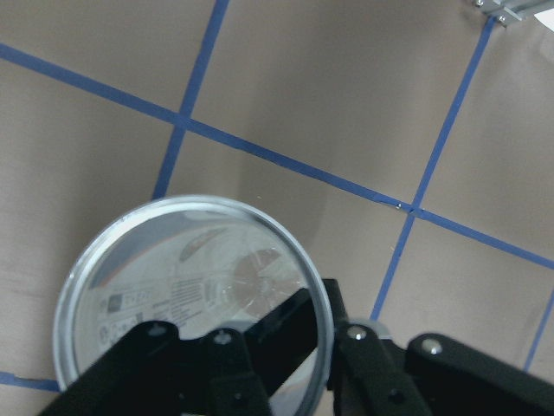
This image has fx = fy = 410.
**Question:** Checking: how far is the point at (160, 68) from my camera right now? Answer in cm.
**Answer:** Approximately 31.3 centimetres

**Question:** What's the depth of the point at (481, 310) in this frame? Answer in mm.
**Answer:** Approximately 463 millimetres

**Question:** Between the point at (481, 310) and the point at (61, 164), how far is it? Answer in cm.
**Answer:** Approximately 45.0 centimetres

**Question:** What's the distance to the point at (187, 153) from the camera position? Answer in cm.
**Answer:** Approximately 33.1 centimetres

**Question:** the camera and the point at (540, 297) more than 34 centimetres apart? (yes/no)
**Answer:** Yes

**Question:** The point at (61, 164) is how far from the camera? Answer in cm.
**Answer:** Approximately 30.3 centimetres

